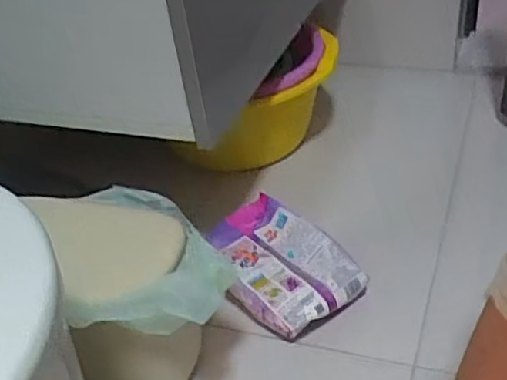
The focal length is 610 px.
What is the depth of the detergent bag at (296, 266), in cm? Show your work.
Edge pixels: (234, 212), (327, 318)
True size ≈ 19.6 cm
Size in pixels = √((327 - 234)² + (318 - 212)²) = 141 px
Depth = focal length × true size / size in pixels = 610 × 19.6 / 141 = 84.8 cm
